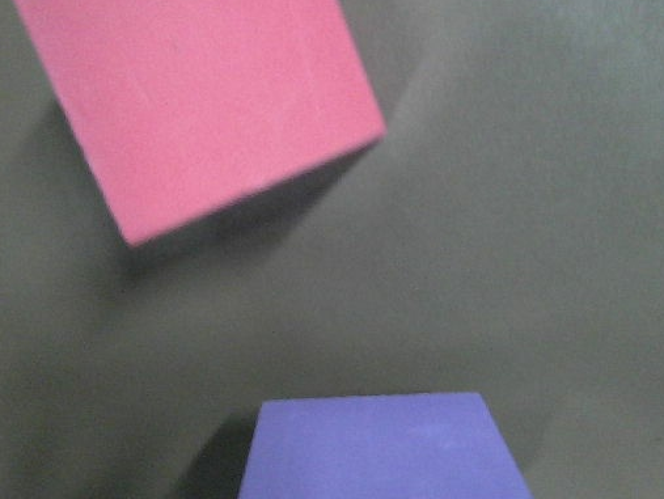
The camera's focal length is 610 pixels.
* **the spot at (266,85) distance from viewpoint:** 12 centimeters.
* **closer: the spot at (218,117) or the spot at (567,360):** The spot at (218,117).
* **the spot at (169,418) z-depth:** 20 centimeters.
